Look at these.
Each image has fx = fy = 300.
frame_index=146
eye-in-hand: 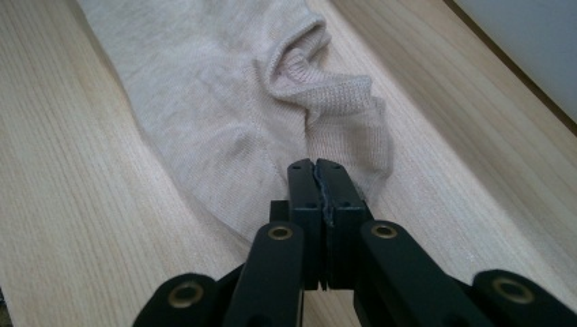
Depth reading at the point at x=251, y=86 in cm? around 11.7 cm
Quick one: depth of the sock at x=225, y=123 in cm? around 12.1 cm
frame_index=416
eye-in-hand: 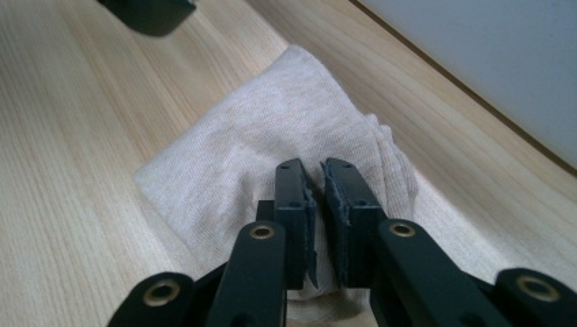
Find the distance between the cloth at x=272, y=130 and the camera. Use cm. around 9.7 cm
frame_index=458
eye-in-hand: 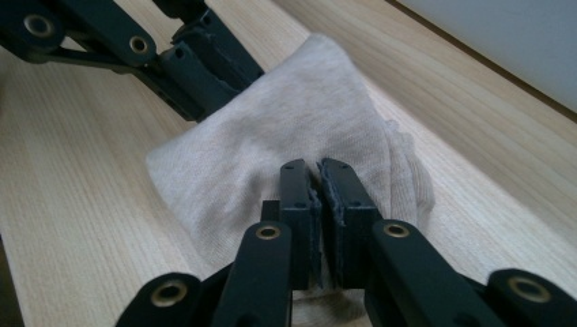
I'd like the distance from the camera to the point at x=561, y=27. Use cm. around 10.3 cm
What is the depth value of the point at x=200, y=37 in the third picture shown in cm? around 10.4 cm
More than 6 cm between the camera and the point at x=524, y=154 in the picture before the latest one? yep
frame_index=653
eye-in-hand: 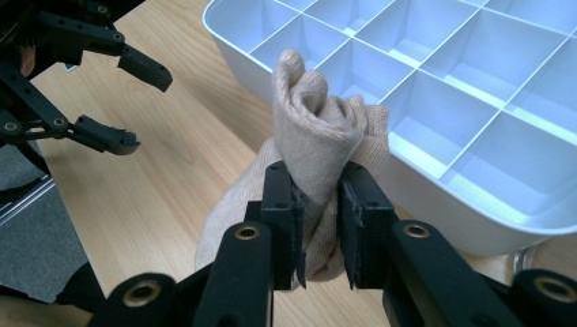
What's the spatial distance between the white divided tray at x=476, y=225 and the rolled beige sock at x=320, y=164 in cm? around 11.4 cm
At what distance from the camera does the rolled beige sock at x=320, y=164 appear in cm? around 8.6 cm
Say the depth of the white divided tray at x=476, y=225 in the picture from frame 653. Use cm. around 15.1 cm
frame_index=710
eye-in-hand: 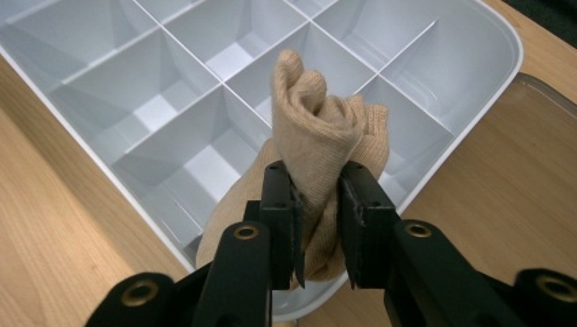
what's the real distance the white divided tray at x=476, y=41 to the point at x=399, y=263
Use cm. around 21.1 cm
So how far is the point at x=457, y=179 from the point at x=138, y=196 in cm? around 22.2 cm
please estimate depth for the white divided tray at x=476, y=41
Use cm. around 20.8 cm
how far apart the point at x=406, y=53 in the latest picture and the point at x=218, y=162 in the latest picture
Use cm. around 15.9 cm
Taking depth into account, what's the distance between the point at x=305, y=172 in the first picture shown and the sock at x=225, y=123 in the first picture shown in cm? around 5.2 cm
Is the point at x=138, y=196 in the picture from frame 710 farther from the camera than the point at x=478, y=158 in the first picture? yep
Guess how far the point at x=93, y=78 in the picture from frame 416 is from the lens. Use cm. around 15.6 cm
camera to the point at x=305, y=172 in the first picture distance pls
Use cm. around 8.4 cm
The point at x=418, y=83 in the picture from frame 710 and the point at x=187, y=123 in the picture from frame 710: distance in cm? around 19.4 cm
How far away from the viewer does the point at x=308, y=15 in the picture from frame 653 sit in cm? around 26.8 cm
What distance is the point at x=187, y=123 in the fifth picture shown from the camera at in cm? around 18.4 cm
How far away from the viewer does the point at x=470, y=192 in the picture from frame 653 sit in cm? around 21.7 cm
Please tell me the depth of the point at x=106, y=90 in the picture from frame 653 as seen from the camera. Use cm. around 37.8 cm
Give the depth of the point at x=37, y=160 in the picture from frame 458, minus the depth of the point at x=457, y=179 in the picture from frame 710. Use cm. -8.4 cm
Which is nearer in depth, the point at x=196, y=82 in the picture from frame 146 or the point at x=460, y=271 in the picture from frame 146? the point at x=460, y=271 in the picture from frame 146
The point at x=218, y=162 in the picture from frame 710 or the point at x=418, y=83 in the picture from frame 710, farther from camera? the point at x=418, y=83 in the picture from frame 710
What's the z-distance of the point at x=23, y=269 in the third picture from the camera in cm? around 12.2 cm
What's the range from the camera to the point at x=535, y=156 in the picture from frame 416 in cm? around 12.2 cm
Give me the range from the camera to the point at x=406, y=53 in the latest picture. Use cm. around 21.4 cm
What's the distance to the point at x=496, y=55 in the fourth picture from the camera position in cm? around 24.4 cm
